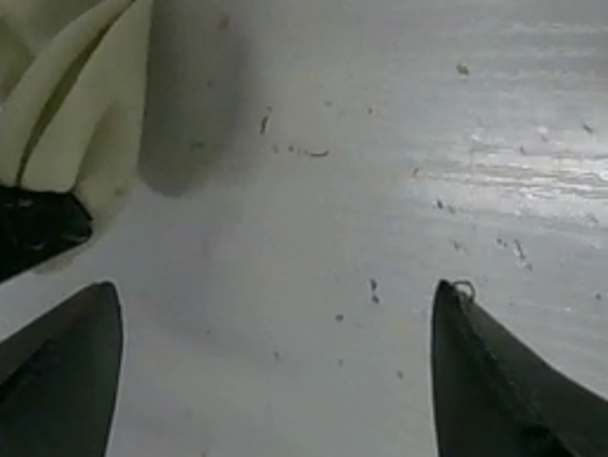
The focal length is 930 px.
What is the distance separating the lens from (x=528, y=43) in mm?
182

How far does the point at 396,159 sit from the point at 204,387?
4.62 inches

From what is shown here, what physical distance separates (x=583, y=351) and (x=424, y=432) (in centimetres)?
5.5

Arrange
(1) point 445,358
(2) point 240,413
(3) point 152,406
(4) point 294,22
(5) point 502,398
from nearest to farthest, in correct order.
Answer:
1. (5) point 502,398
2. (1) point 445,358
3. (4) point 294,22
4. (2) point 240,413
5. (3) point 152,406

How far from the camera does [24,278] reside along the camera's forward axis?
36.0 centimetres

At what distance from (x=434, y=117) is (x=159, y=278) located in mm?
125

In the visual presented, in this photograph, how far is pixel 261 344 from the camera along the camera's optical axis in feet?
0.885

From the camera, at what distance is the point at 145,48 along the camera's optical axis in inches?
9.58

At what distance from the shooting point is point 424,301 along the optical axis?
22.2 cm

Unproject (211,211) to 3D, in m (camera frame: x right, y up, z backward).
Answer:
(-0.027, 0.005, -0.267)

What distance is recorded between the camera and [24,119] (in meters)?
0.221

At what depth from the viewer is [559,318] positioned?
0.646 feet

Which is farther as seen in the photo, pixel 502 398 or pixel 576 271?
pixel 576 271

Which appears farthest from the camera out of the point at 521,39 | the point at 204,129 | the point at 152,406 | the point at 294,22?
the point at 152,406

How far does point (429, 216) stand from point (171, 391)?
134 mm

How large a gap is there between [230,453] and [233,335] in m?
0.044

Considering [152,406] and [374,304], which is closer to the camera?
[374,304]

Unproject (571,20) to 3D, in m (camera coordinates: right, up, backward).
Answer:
(0.050, 0.039, -0.174)

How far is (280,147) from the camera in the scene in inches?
9.42

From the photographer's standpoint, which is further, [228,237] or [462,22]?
[228,237]

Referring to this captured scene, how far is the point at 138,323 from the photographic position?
312mm

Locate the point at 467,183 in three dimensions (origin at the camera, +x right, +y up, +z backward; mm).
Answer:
(36, 10, -203)
